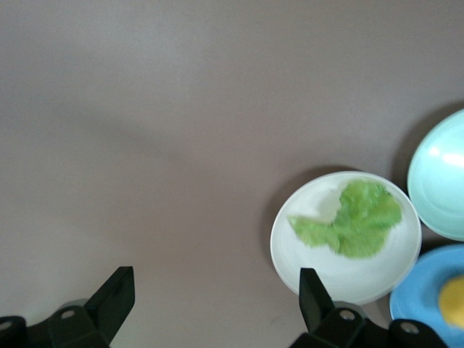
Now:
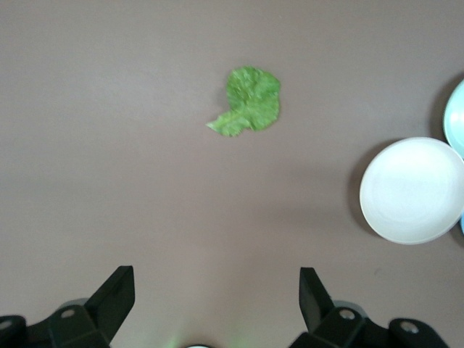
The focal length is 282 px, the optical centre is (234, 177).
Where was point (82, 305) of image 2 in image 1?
on the gripper
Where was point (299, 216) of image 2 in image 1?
[193, 230]
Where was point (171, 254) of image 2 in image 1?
[22, 231]
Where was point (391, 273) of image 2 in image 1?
[291, 328]
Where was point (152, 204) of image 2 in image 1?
[5, 162]
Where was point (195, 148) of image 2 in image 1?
[73, 103]
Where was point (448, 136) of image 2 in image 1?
[410, 182]
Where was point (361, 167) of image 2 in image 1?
[289, 190]
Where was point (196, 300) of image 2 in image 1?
[45, 294]
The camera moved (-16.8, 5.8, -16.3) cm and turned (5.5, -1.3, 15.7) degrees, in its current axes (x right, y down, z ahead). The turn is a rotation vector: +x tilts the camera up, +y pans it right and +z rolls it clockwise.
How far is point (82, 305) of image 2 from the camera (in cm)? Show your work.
Same point in image 1: it moves with the camera, so can't triangulate
Estimated depth ≈ 11.1 cm
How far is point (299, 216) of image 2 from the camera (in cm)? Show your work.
Same point in image 1: (193, 230)
Lens distortion: small
Without the rotation = (193, 230) rotated by (-5.5, 1.3, -15.7) degrees = (218, 267)
Shift in x = 218 − 299 = -81 px
Pixels from centre = 218 − 234 = -16 px
Depth = (focal length × move right − pixels from centre × move ahead) ÷ shift = (282 × (-16.8) − (-16) × (-16.3)) ÷ (-81) = (-4737.6 − 260.8) ÷ (-81) = -4998.4 ÷ (-81) = 61.7 cm
